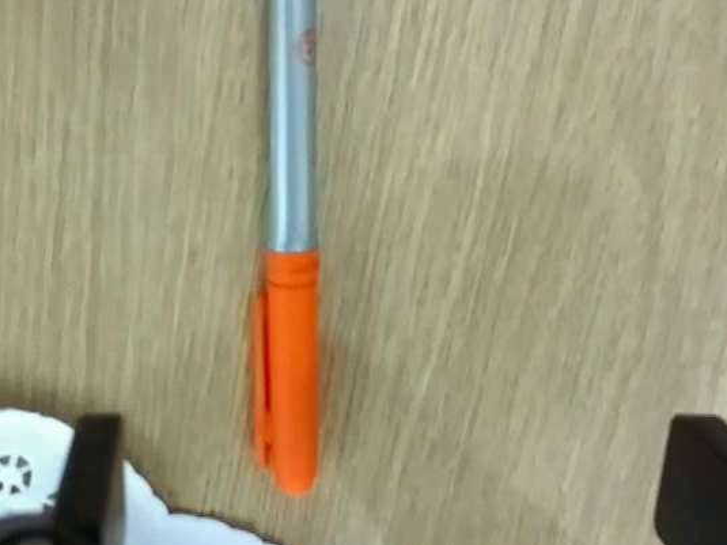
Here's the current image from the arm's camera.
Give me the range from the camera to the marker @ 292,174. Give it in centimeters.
23.9 cm
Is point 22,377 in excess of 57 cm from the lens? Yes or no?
no
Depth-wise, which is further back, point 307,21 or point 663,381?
point 663,381
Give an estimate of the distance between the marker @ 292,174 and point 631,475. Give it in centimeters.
12.8 cm
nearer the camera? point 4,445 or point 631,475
point 4,445
